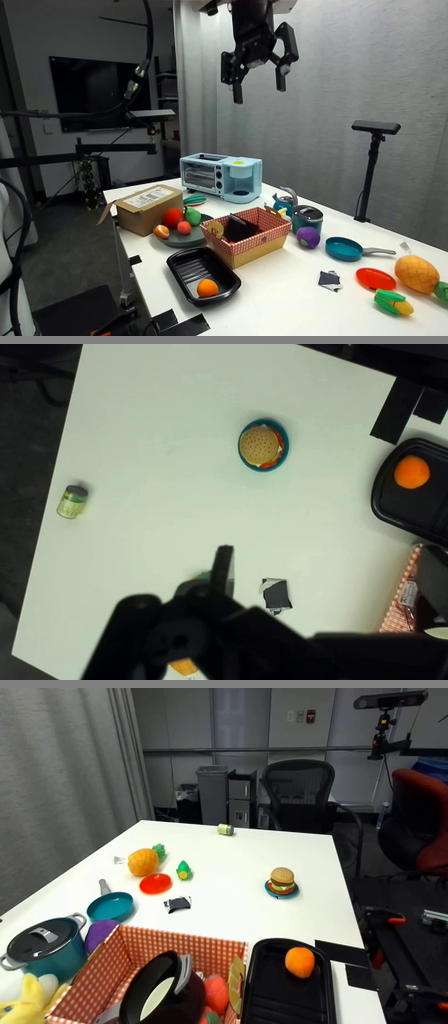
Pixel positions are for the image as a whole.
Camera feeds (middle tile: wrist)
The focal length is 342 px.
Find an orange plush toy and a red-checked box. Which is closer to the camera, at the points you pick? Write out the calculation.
Orange plush toy: pixel (412, 472), depth ≈ 57.2 cm
Red-checked box: pixel (394, 621), depth ≈ 64.3 cm
Depths: 57.2 < 64.3
Closer: orange plush toy
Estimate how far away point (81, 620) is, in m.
0.837
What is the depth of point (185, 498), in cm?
71.7
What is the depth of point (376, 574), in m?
0.659
